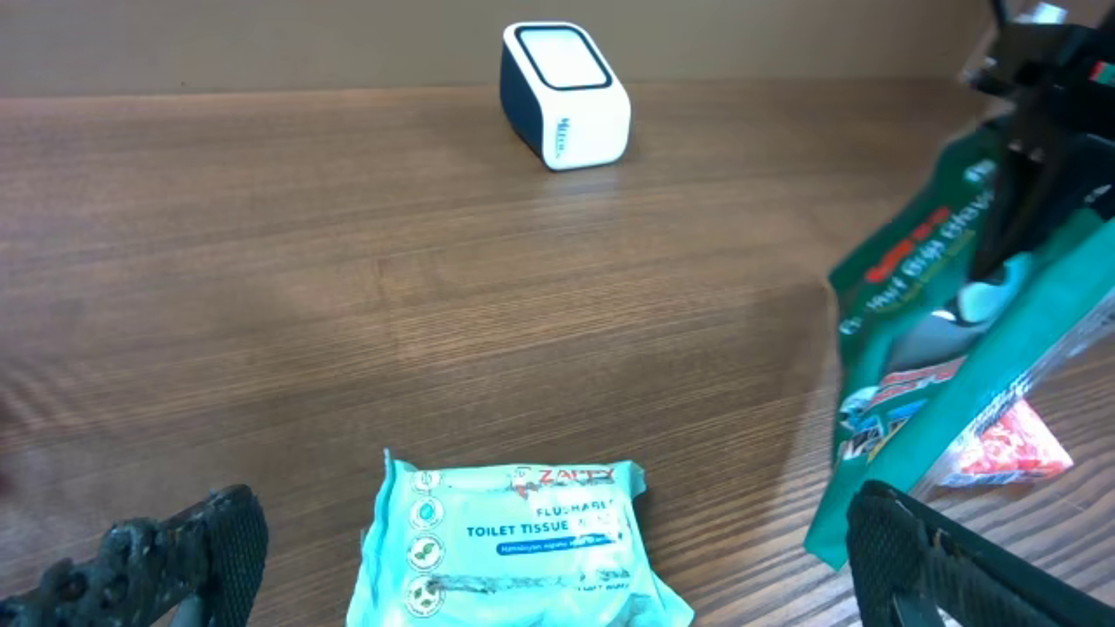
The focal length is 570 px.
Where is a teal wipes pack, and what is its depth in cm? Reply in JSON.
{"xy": [506, 542], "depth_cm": 22.0}
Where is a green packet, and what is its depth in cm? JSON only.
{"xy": [953, 340], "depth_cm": 26.0}
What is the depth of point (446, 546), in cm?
21.5
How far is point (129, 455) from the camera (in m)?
0.26
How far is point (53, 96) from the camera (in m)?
0.48
